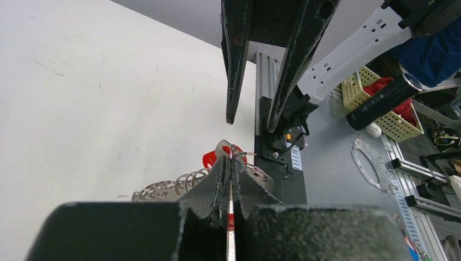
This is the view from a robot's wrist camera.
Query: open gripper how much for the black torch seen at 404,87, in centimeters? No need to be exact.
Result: 7cm
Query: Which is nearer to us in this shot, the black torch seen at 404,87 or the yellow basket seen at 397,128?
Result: the black torch
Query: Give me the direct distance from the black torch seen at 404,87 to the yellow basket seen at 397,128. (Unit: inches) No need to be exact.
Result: 9in
